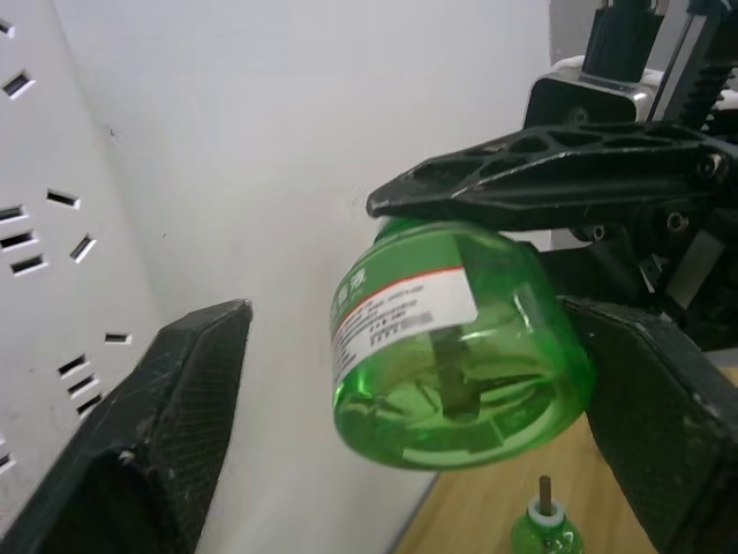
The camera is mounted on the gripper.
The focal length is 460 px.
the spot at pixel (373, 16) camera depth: 29.3 centimetres
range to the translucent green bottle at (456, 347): 7.5 centimetres
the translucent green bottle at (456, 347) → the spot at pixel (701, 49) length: 10.5 centimetres
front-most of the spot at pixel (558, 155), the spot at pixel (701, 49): the spot at pixel (558, 155)
